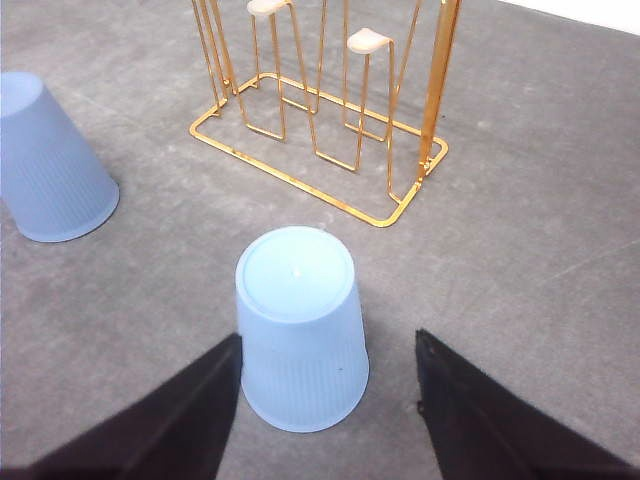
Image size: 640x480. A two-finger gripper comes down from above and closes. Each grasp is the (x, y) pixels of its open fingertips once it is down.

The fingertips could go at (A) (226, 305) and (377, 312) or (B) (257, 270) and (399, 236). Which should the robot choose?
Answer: A

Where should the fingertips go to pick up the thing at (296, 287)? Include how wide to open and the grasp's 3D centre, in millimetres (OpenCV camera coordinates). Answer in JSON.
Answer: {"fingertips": [[220, 328], [377, 313]], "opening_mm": 81, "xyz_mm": [-15, 42, 233]}

